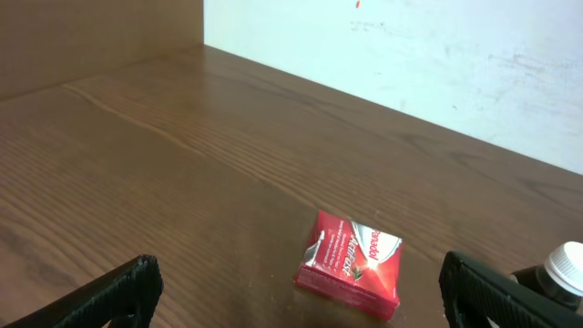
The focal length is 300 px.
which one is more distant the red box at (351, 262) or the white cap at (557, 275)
the red box
